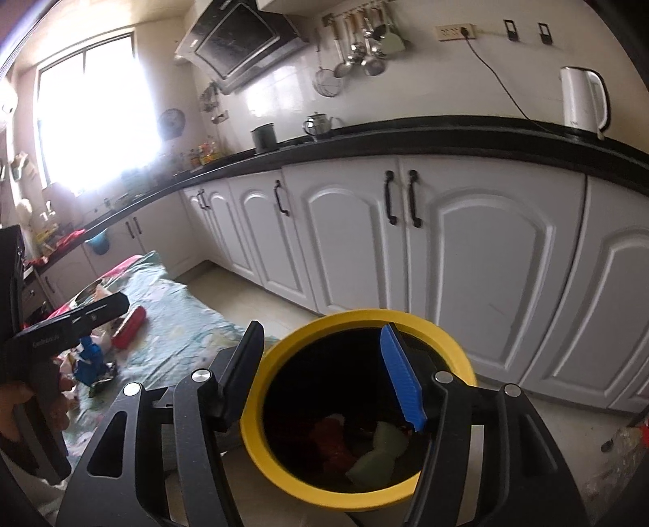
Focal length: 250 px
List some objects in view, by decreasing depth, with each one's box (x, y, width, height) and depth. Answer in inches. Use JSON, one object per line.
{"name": "silver teapot", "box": [303, 112, 30, 28], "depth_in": 40.9}
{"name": "metal strainer", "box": [312, 31, 30, 67], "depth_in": 38.3}
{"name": "metal ladle", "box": [331, 19, 24, 59], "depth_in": 34.7}
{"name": "metal ladle", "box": [357, 12, 29, 65], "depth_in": 32.4}
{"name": "yellow-rimmed black trash bin", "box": [241, 309, 236, 202], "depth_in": 14.2}

